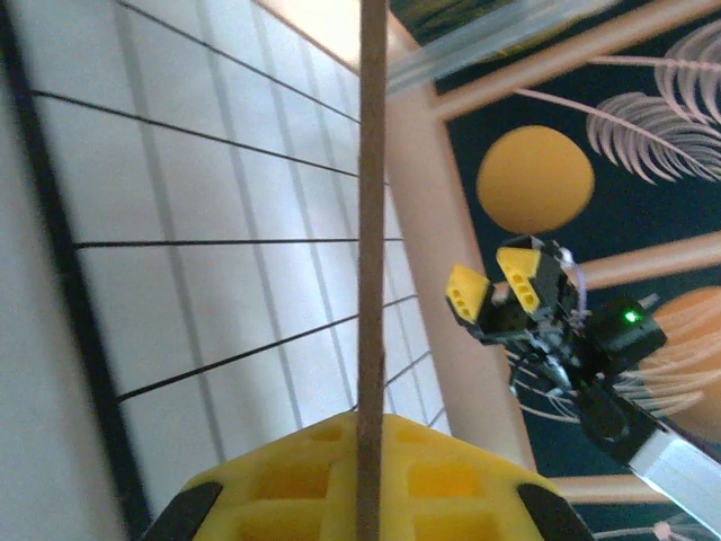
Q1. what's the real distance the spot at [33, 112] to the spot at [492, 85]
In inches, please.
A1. approximately 27.1 in

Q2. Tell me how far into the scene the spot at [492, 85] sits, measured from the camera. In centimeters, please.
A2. approximately 76.1 cm

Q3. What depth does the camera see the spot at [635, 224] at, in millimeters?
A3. approximately 688 mm

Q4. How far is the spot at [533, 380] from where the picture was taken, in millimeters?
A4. approximately 766 mm

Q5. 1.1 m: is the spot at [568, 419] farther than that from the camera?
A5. nope

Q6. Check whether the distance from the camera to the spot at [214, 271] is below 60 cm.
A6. yep

